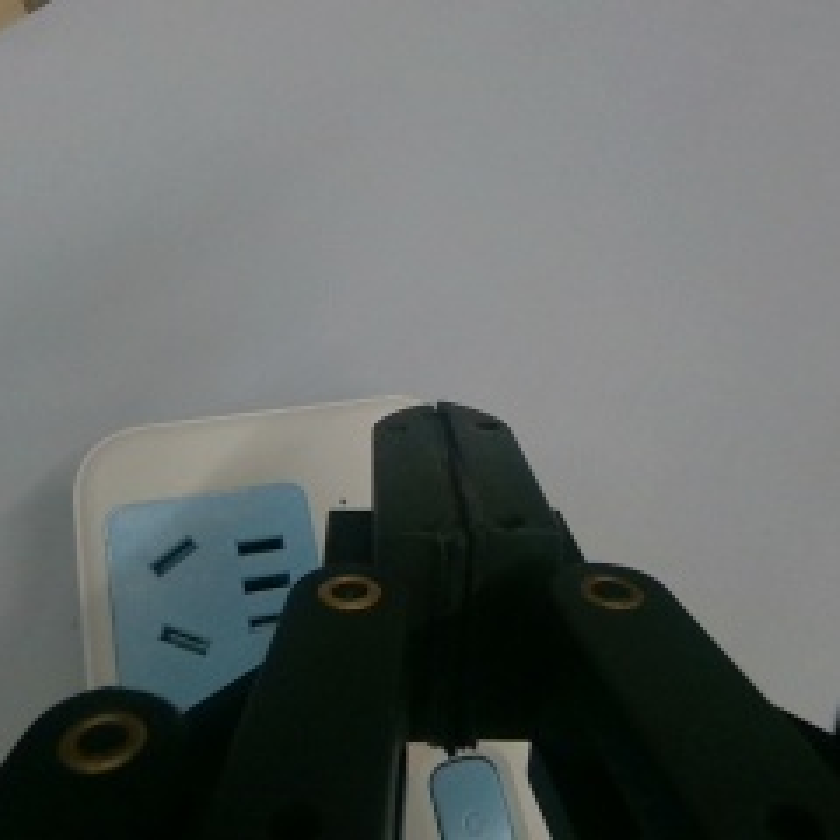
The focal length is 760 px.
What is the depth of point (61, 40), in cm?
20.4
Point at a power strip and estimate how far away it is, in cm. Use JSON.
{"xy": [148, 463], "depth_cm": 13.0}
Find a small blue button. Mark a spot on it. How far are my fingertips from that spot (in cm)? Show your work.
Where the fingertips would meet: pixel (428, 470), depth ≈ 11.4 cm
Small blue button: pixel (470, 803), depth ≈ 11.7 cm
Forward = object depth − fingertip depth = 11.7 − 11.4 = 0.3 cm
Right of the fingertips ≈ 0.7 cm
Down from the fingertips ≈ 5.2 cm
Distance = √(forward² + right² + down²) = √(0.3² + 0.7² + 5.2²) = 5.3 cm
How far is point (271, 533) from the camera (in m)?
0.13
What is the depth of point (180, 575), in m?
0.12
